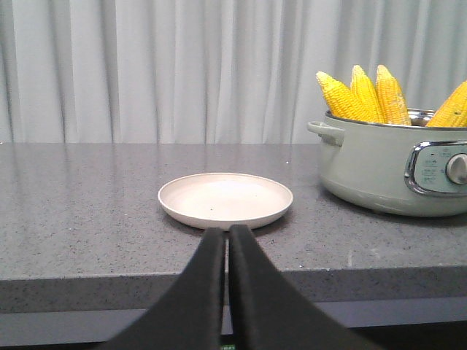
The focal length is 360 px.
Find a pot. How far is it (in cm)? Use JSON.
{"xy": [395, 169], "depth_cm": 48.3}
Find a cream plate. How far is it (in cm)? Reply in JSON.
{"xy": [211, 200], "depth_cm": 54.7}
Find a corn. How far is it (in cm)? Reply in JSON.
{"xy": [391, 98], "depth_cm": 63.6}
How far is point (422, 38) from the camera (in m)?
0.958
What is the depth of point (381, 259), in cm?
40.8
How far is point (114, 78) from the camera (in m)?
0.940
